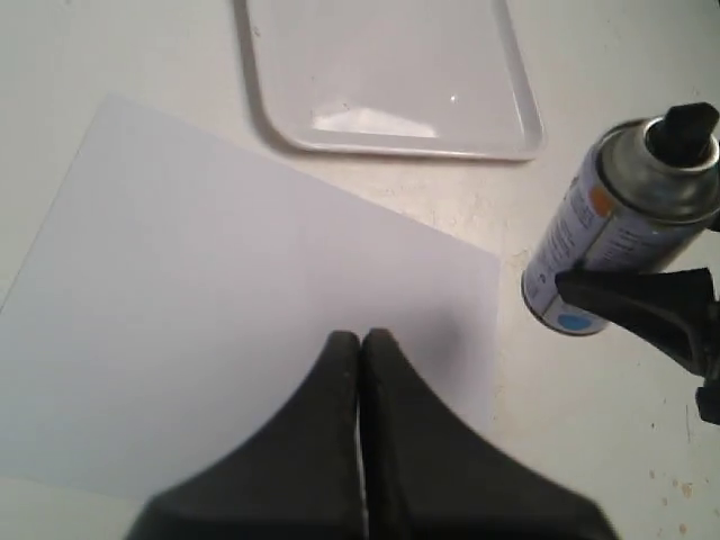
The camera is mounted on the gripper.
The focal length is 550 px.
Operator: How far would I have to move to get from the spot at pixel (233, 126) to the spot at pixel (135, 357) in a straight line? In metres, please.
Robot: Approx. 0.159 metres
Operator: The tray near (388, 129) is how far from the camera? In metres, please. It may not be in the frame, in which case answer none.
Robot: Approx. 0.428 metres
Operator: Please verify whether the lens is less than 0.2 metres from the spot at pixel (36, 338).
Robot: No
